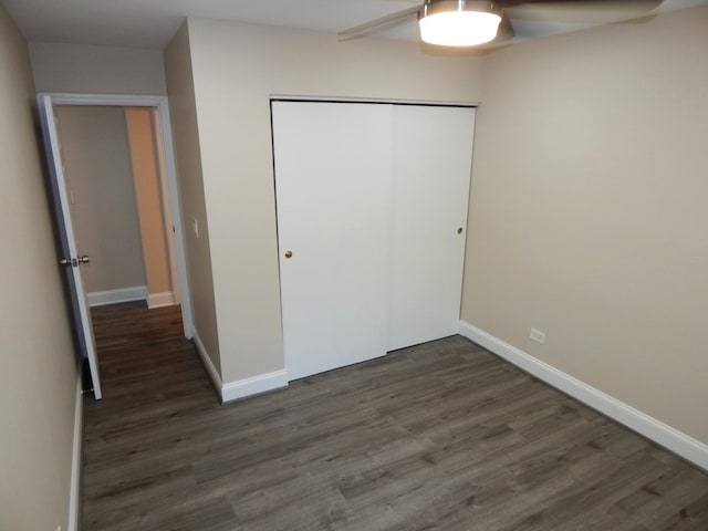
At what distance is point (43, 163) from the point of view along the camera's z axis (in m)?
2.77

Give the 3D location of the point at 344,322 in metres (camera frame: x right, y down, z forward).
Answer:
(-0.07, 0.43, 3.23)

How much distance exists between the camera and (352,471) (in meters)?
2.28

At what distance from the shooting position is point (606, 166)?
2541mm

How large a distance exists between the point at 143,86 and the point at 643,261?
11.1ft

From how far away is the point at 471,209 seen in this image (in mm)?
3568

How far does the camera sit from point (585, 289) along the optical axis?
275 centimetres

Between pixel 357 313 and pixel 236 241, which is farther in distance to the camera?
pixel 357 313

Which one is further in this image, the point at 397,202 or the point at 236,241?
the point at 397,202

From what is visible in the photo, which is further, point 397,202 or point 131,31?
point 397,202

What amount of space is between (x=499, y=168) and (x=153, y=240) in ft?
11.4

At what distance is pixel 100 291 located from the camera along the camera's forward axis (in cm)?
465

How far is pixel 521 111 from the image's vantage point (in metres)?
3.01

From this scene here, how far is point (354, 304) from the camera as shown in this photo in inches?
127

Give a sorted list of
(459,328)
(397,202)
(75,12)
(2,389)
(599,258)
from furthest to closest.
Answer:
(459,328)
(397,202)
(599,258)
(75,12)
(2,389)

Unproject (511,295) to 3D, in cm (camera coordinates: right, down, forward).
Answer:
(121, 23, 331)

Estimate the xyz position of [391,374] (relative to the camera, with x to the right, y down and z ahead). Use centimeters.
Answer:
(28, 82, 323)

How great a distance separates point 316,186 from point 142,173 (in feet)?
8.05

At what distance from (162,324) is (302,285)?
1914 millimetres

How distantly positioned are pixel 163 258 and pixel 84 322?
1887mm

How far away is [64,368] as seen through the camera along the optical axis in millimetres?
2379

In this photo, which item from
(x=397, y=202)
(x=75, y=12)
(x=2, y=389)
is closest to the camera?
(x=2, y=389)

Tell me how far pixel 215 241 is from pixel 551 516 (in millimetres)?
2265
